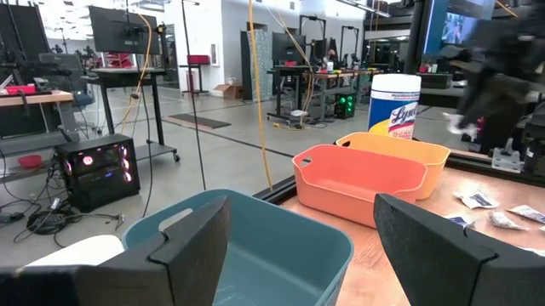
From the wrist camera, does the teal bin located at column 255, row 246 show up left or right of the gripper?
Left.

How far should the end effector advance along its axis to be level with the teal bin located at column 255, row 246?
0.191m.

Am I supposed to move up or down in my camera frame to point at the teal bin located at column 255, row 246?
Down.

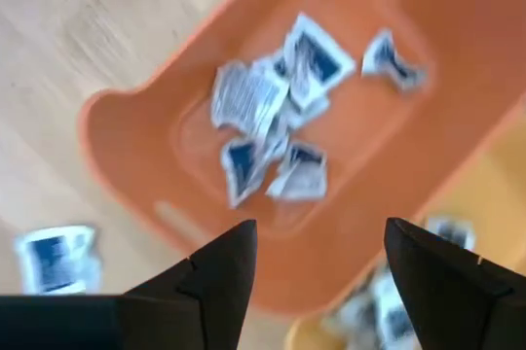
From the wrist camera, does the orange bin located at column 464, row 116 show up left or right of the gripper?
Right.

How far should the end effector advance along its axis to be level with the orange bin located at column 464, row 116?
0.082m.

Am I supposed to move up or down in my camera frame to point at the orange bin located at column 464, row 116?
Up.

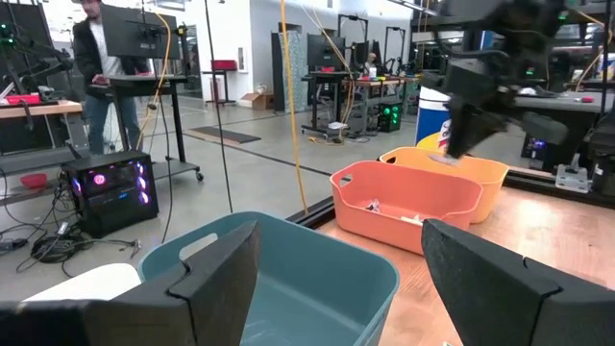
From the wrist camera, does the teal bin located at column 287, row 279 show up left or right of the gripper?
Left.

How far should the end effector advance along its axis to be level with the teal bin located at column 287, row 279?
0.188m.

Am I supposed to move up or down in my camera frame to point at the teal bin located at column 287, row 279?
Down.

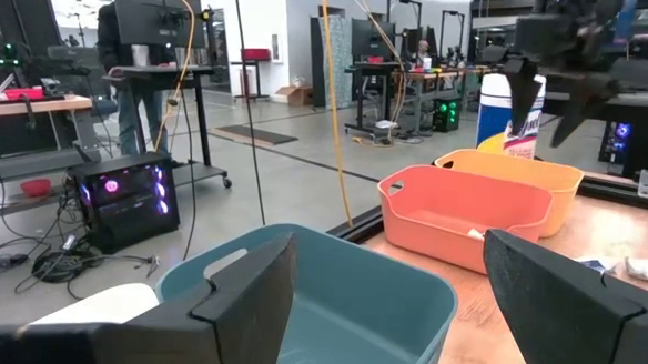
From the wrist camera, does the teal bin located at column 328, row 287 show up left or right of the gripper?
Left.

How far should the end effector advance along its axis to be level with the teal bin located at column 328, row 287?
0.193m.

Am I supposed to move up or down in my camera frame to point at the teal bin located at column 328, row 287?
Down.

